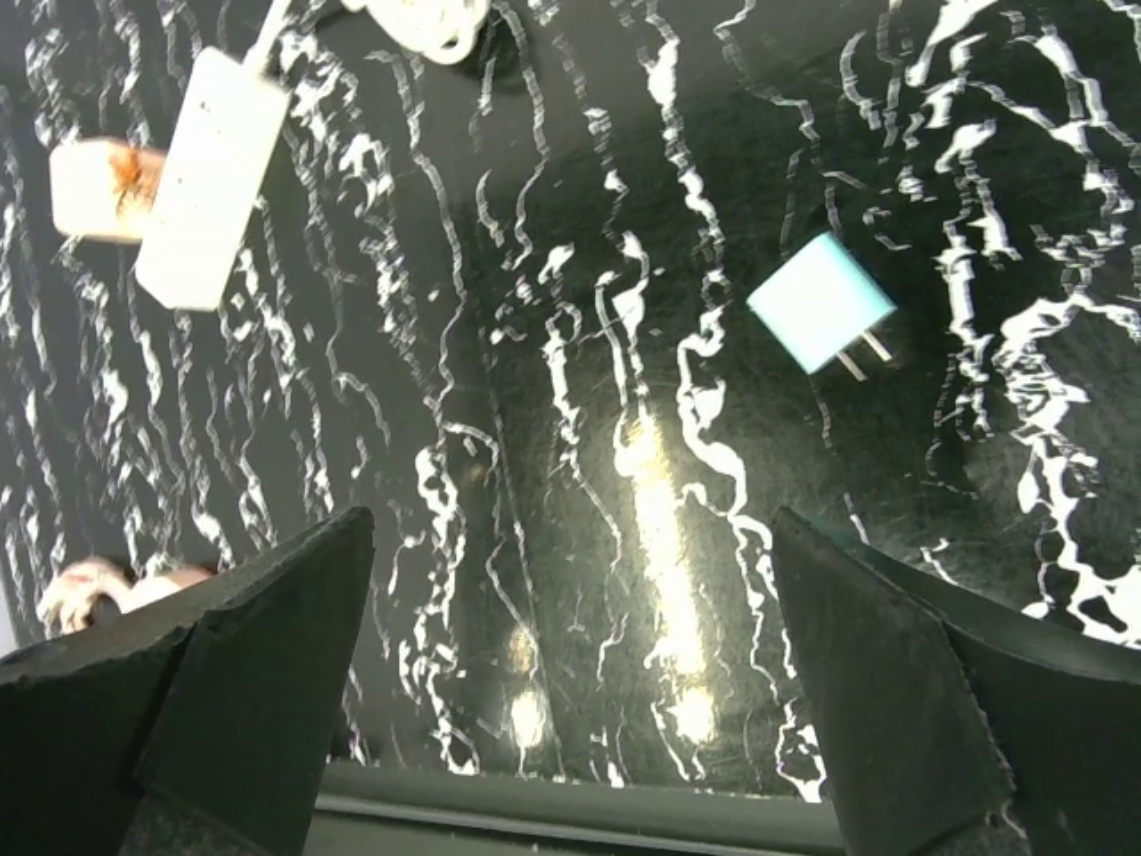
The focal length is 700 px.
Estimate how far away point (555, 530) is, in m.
0.384
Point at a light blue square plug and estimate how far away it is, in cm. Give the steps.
Pixel: (822, 302)
Edge pixels: (785, 346), (866, 273)
Apparent size = √((866 − 785)² + (346 − 273)²) = 109 px
Physical size ≈ 4.2 cm
Distance = focal length × physical size ÷ apparent size = 700 × 4.2 ÷ 109 = 27.0 cm
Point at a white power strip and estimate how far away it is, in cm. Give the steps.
Pixel: (232, 116)
Edge pixels: (173, 307), (246, 68)
Apparent size = √((246 − 173)² + (307 − 68)²) = 250 px
Physical size ≈ 15.8 cm
Distance = focal length × physical size ÷ apparent size = 700 × 15.8 ÷ 250 = 44.2 cm
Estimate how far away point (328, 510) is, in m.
0.459
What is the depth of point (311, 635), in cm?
11.6
